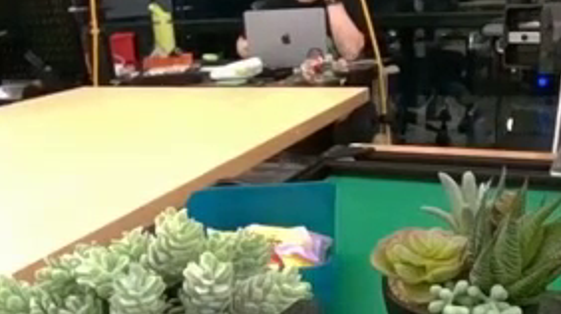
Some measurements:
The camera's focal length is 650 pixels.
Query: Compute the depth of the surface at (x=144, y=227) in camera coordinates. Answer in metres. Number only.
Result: 0.722
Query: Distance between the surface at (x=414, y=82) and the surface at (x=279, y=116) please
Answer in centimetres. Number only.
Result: 242.3
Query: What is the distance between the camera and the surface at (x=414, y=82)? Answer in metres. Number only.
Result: 3.432
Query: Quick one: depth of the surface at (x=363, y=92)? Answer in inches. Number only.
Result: 52.5
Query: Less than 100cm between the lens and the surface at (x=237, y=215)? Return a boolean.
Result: True
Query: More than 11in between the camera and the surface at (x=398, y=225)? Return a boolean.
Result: True
